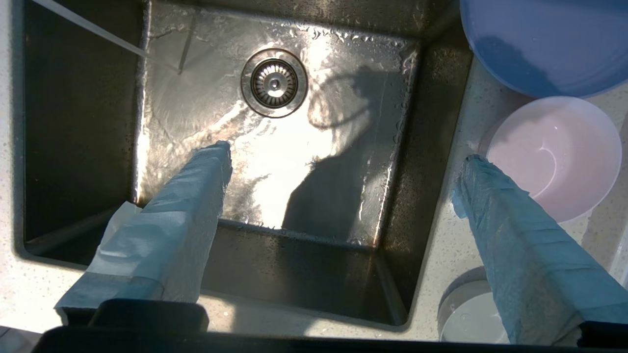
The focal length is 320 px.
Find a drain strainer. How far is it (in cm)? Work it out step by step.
Position in the image: (273, 72)
Edges: (274, 49), (274, 116)
Apparent size = 116 - 49 = 67 px
Real size ≈ 11.5 cm
Distance from the camera = focal length * real size / apparent size = 320 * 11.5 / 67 = 54.9 cm
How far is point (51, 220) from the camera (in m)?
0.44
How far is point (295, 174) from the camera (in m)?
0.58
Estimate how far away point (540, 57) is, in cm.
31.3
